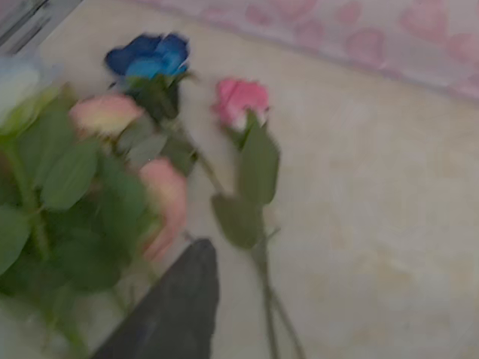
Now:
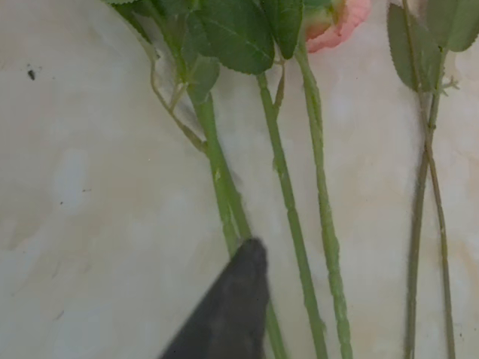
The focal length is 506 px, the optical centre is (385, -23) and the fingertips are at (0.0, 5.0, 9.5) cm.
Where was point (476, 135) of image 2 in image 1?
[305, 258]
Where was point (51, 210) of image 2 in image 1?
out of view
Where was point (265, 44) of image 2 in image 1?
[111, 263]
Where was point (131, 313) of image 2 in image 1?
out of view
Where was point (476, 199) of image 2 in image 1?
[319, 303]
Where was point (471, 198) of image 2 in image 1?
[315, 304]
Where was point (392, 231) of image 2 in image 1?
out of view
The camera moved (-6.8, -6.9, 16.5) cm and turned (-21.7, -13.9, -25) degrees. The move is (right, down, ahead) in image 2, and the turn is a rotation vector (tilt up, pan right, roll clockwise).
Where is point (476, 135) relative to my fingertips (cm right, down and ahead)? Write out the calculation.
In image 1: (305, 258)
Lens distortion: small, but non-square pixels can throw off triangulation
Estimated depth ≈ 32.7 cm
Right of the camera ≈ 5.9 cm
Down from the camera ≈ 9.6 cm
Offset = (right, down, depth) − fingertips = (5.9, 9.6, 32.7) − (0.0, 5.0, 9.5) = (5.9, 4.6, 23.2) cm
Is that point where the fingertips would close? no
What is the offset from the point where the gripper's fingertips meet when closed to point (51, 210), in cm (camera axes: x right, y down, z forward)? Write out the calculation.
In image 1: out of view, so can't triangulate
Estimated depth ≈ 21.9 cm
Right of the camera ≈ -14.4 cm
Down from the camera ≈ 9.5 cm
Offset = (right, down, depth) − fingertips = (-14.4, 9.5, 21.9) − (0.0, 5.0, 9.5) = (-14.4, 4.5, 12.4) cm
Is that point where the fingertips would close? no
